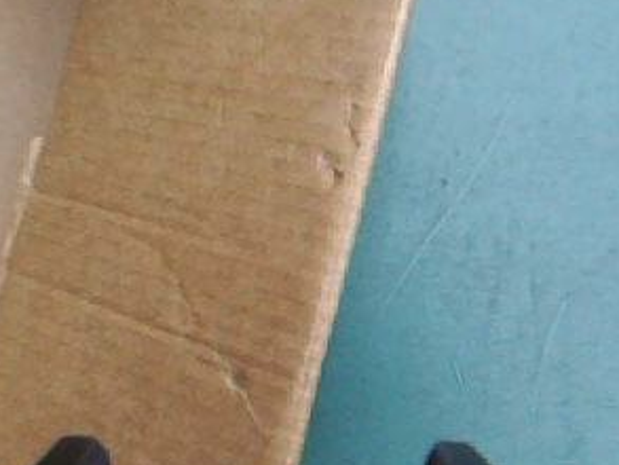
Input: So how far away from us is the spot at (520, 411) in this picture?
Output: 30.2 centimetres
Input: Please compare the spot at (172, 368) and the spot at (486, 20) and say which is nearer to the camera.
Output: The spot at (172, 368)
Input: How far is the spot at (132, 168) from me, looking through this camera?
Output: 23.0 centimetres
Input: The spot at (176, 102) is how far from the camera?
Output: 22.6 centimetres
